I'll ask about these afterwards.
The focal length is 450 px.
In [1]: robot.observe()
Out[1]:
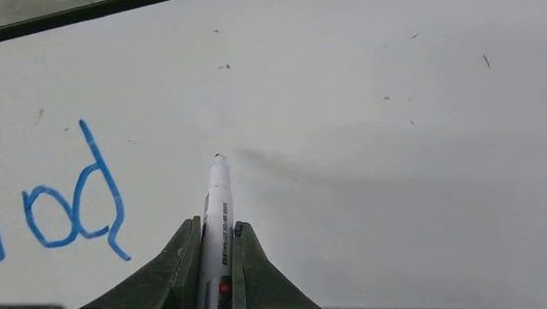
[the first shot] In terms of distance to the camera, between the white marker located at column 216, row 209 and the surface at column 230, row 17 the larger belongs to the surface at column 230, row 17.
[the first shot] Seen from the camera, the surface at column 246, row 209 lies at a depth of 0.237 m.
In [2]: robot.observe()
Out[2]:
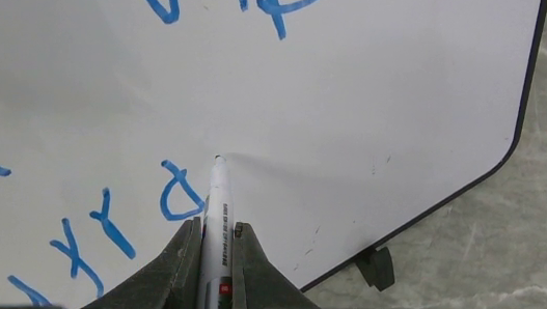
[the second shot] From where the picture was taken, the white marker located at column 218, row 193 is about 0.157 m away.
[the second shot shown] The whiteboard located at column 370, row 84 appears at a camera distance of 0.221 m.
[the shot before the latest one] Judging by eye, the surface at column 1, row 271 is 0.217 m from the camera.
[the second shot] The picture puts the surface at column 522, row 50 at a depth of 0.267 m.
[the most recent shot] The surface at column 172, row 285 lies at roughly 0.088 m from the camera.
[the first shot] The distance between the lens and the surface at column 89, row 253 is 0.226 m.
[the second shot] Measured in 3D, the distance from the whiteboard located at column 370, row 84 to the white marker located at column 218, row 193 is 0.103 m.
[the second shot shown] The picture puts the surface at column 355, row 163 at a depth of 0.249 m.
